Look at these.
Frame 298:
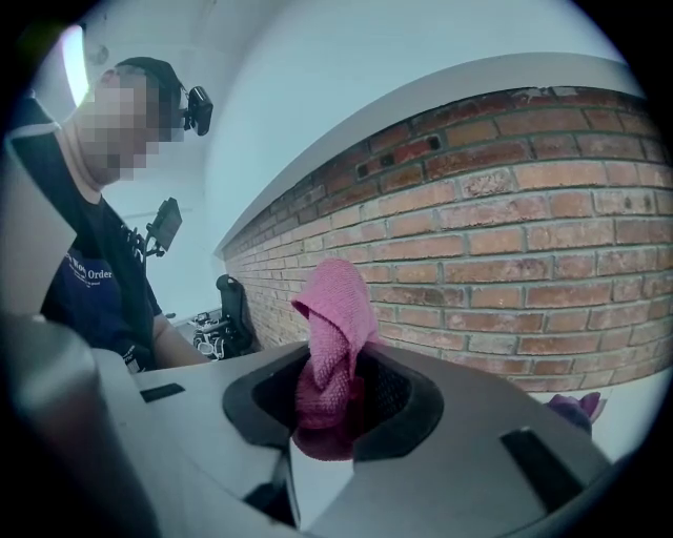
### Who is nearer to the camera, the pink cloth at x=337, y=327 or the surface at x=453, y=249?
pink cloth at x=337, y=327

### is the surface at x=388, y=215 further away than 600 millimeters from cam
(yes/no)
No.

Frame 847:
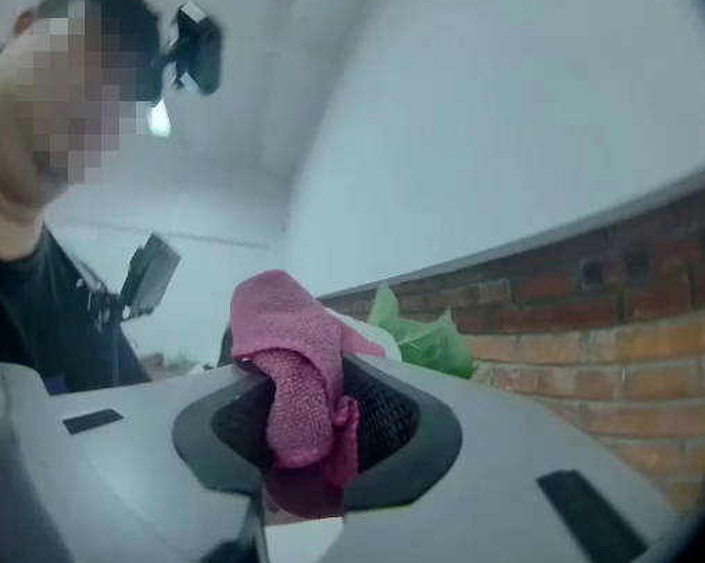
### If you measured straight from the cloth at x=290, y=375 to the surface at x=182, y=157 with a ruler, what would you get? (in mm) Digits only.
3438

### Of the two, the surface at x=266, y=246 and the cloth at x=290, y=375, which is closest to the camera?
cloth at x=290, y=375

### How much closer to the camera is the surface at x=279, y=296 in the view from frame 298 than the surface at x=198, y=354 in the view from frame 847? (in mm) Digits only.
1042

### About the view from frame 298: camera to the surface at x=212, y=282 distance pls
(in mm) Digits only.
2047

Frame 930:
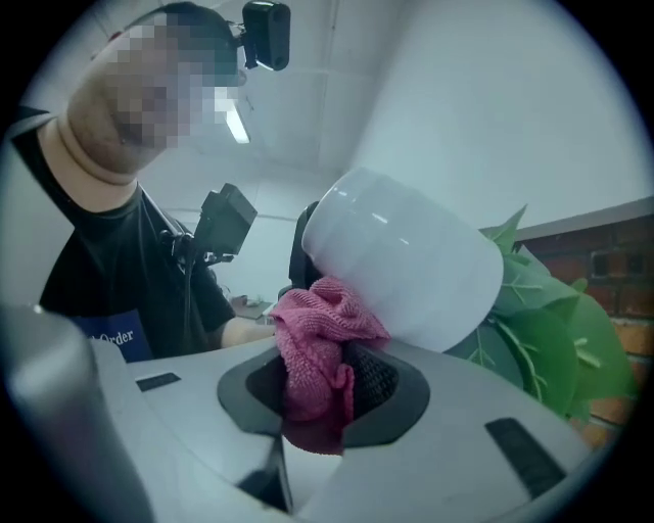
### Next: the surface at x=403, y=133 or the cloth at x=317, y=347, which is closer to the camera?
cloth at x=317, y=347

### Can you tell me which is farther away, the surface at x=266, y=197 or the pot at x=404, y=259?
surface at x=266, y=197

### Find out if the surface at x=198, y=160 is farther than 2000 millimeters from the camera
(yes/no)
Yes.

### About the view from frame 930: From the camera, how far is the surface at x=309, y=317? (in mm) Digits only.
85

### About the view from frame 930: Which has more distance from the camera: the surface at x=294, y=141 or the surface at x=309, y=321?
surface at x=294, y=141

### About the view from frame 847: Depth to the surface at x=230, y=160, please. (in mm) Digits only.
2193

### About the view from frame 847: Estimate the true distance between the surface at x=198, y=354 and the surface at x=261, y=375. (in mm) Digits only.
2665

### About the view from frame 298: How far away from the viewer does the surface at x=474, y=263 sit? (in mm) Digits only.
276

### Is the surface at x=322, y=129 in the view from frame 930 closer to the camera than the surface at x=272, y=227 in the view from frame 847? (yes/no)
Yes.

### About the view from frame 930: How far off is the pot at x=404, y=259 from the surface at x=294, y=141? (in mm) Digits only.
2728

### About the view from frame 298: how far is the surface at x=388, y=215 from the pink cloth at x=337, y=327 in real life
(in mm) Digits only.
381

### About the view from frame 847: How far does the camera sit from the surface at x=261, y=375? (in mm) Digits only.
77

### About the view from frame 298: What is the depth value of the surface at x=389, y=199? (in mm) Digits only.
382

